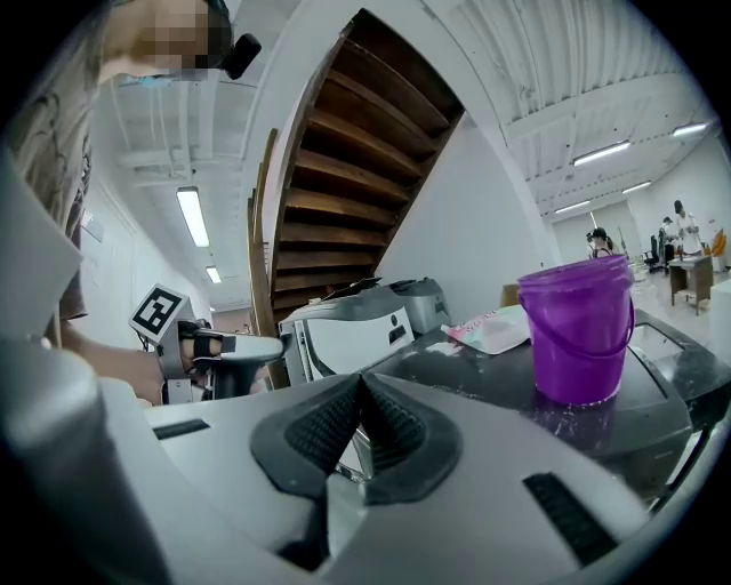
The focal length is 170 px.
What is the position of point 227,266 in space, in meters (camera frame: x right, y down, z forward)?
(-3.161, -0.551, 3.317)

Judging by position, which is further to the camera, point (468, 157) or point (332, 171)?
point (468, 157)

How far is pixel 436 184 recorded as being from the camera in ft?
4.47

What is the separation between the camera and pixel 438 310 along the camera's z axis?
4.049 feet

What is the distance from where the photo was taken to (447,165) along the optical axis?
125.6 centimetres

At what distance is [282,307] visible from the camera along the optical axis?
5.417 ft

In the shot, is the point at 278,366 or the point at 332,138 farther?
the point at 278,366

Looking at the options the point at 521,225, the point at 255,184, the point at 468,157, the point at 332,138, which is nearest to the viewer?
the point at 332,138

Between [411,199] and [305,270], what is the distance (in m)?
1.27

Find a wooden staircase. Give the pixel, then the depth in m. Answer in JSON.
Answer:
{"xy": [343, 170], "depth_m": 1.075}

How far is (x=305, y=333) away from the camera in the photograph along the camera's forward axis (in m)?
0.74

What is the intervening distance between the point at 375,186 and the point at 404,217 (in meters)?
0.53

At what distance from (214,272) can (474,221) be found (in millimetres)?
4200

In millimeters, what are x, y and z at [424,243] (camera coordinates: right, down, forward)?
(556, -445, 1557)

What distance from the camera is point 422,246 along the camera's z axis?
1.57 m

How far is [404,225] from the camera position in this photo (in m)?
1.69

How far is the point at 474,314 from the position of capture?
127.7cm

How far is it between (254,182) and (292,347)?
5.217 feet
